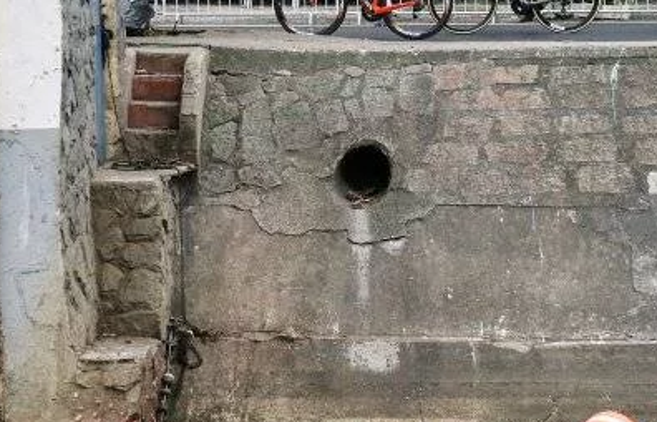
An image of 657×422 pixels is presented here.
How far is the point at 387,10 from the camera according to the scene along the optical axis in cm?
1606

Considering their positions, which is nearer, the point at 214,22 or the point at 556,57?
the point at 556,57

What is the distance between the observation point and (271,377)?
12368mm

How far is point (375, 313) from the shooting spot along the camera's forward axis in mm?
12495

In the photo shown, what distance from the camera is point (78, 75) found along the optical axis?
11.9m

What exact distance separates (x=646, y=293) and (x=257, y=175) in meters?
2.69

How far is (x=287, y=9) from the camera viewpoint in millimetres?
17718

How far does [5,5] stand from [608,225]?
4171 millimetres

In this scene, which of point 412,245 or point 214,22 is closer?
point 412,245

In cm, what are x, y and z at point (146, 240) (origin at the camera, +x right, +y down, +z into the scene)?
(-115, 18, 1206)

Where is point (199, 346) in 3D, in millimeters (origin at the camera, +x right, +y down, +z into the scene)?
(-842, 886, 12477)

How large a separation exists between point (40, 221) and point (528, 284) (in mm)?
3273

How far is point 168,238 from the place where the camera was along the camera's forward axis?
40.3 ft

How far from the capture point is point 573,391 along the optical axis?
12169 mm

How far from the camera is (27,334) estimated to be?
11.3 m

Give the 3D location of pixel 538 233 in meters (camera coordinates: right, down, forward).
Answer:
(1.39, 0.15, 12.58)

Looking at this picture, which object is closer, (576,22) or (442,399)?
(442,399)

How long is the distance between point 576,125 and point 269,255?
2.23 metres

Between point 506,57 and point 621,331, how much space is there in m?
2.05

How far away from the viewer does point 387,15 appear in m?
16.1

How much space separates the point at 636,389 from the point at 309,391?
2.11 meters
